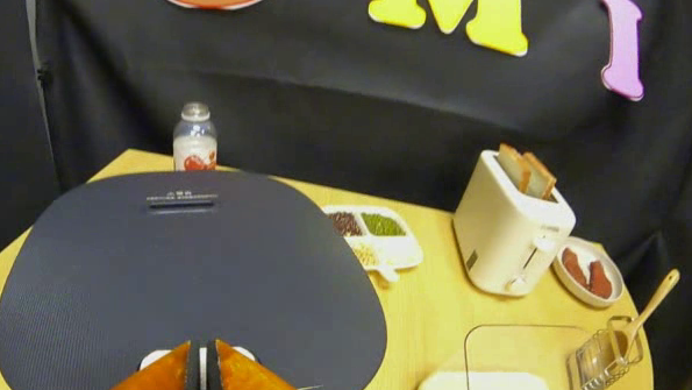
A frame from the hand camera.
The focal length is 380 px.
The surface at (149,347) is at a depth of 14 centimetres.
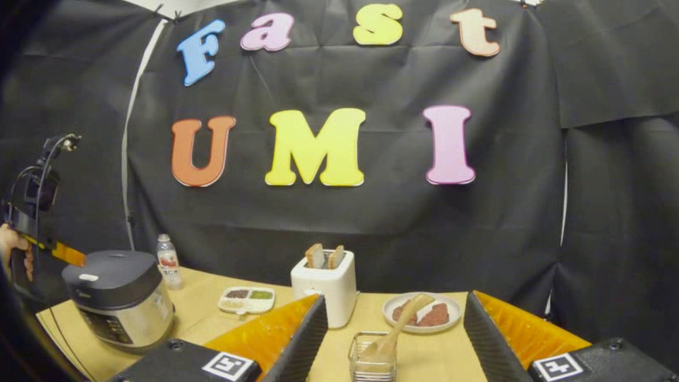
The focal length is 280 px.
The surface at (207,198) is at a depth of 99 centimetres.
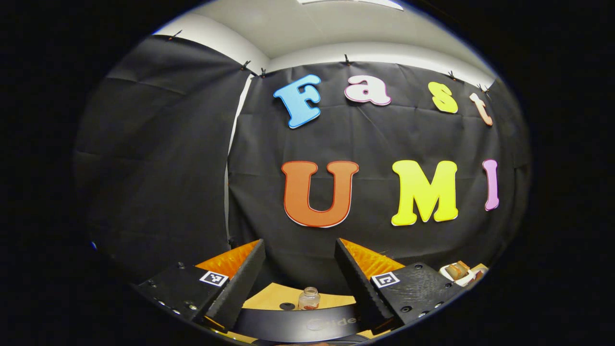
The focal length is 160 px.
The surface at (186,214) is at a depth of 48 centimetres.
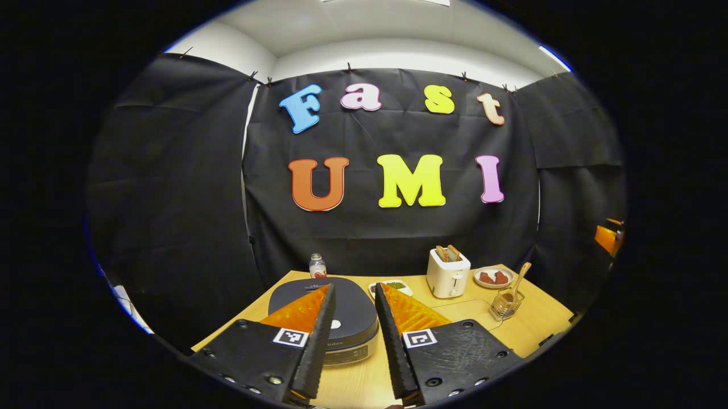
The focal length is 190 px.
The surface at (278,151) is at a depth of 85 centimetres.
